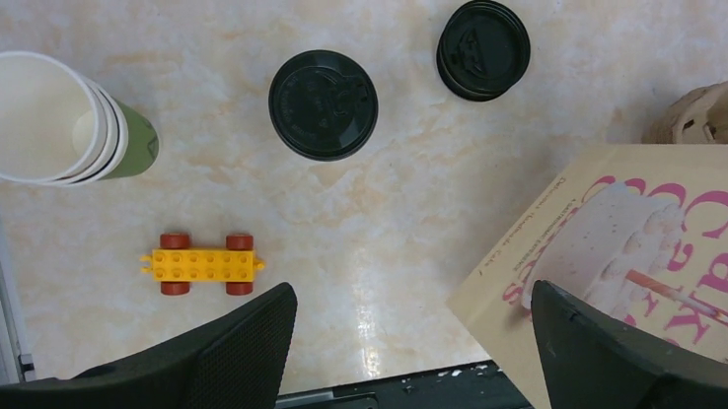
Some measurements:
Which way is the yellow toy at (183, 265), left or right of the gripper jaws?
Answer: left
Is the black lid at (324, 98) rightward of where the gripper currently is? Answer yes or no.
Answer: no
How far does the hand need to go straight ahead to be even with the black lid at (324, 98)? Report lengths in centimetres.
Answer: approximately 22.7 centimetres
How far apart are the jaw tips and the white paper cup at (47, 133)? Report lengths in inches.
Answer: approximately 12.6 inches
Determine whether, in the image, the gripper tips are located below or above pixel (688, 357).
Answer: above
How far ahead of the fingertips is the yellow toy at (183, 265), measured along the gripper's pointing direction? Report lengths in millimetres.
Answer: approximately 169 millimetres
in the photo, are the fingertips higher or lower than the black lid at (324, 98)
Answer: lower
